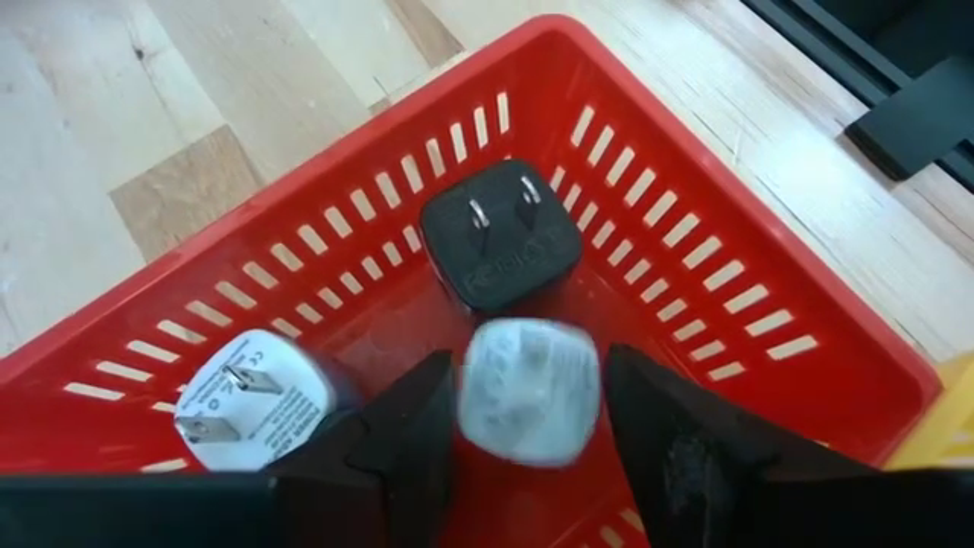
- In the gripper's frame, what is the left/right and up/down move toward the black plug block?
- 0.8 cm left, then 2.6 cm up
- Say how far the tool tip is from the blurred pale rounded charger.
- 1.1 cm
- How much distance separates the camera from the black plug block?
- 11.6 cm
